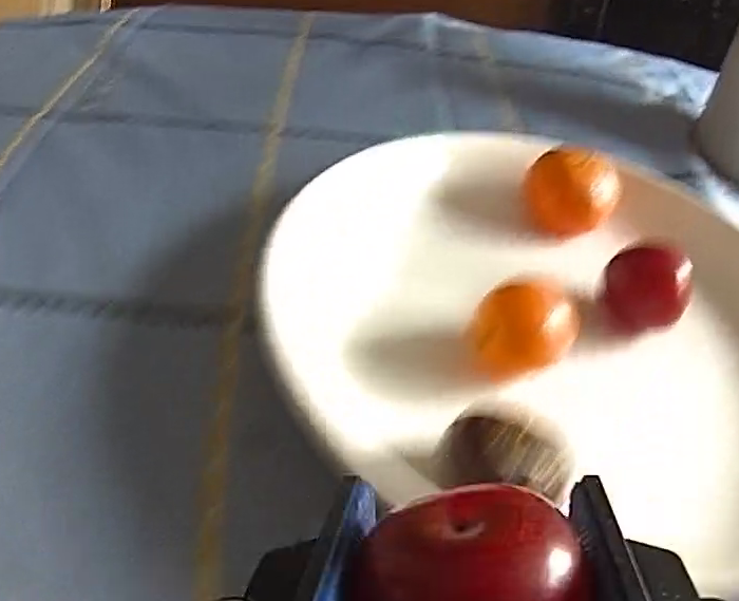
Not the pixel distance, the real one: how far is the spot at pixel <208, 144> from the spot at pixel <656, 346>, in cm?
26.2 centimetres
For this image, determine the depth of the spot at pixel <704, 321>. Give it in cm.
28.4 centimetres
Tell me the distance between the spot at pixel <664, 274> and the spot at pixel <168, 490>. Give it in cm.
20.7 centimetres
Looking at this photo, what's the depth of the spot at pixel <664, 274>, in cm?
24.8 centimetres
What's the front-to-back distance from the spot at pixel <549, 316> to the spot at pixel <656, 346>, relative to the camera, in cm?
4.0 centimetres
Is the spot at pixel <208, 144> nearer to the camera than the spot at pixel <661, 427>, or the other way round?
the spot at pixel <661, 427>
